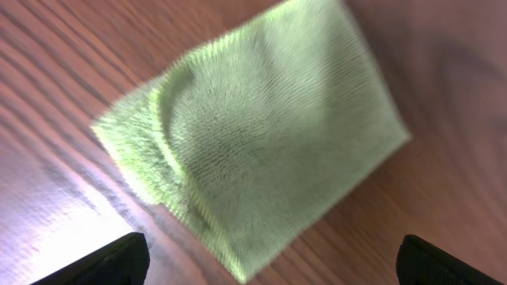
In the wrist camera image, does the gripper need to move up or down to point straight at the cloth @ <245, 139>? Up
Tell me the distance from the viewpoint to the cloth @ <245, 139>. Measure in centimeters. A rough figure will do. 14 cm
Which direction, left or right, aligns the end effector with the cloth @ <245, 139>? Left
